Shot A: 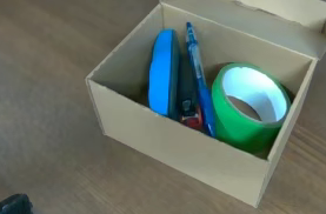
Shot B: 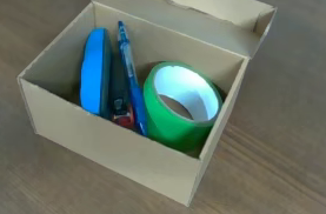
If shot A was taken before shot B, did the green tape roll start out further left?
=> no
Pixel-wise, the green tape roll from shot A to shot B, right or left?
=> left
